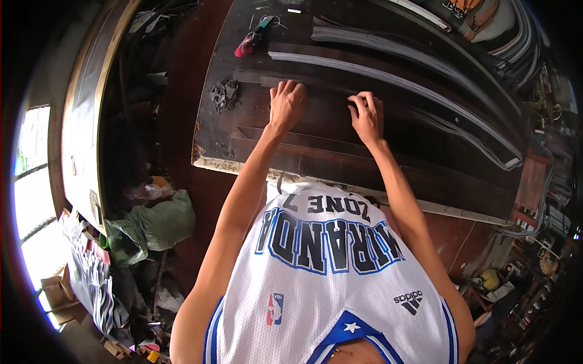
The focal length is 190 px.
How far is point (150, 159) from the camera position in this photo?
3.731 ft

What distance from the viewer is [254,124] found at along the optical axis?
485 millimetres

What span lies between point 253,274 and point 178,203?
1372 mm

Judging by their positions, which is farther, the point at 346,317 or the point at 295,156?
the point at 295,156

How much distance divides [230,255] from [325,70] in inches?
19.76

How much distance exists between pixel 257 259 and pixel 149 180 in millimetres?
1460

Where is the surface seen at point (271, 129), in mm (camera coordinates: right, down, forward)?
(-67, -119, 403)

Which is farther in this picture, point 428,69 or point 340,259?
point 428,69

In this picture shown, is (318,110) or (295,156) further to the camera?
(295,156)

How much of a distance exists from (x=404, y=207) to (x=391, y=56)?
412 mm

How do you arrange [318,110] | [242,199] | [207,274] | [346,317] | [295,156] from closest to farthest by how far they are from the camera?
[346,317]
[207,274]
[242,199]
[318,110]
[295,156]

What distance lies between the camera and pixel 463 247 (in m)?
1.53

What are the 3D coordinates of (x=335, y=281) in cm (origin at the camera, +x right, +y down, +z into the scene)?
(4.2, 12.4, 20.8)

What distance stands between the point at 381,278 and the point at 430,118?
49.8 centimetres

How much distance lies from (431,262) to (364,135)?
32.3 centimetres

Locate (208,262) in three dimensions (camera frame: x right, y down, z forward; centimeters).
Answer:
(-14.9, 12.7, 25.2)

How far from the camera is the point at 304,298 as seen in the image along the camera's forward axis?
0.600 ft

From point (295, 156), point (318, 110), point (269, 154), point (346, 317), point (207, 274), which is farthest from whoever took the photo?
point (295, 156)

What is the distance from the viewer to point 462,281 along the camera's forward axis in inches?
73.05

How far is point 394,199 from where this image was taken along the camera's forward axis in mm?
390

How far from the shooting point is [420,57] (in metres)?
0.39

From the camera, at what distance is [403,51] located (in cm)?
38.8

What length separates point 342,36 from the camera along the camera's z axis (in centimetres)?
38.9
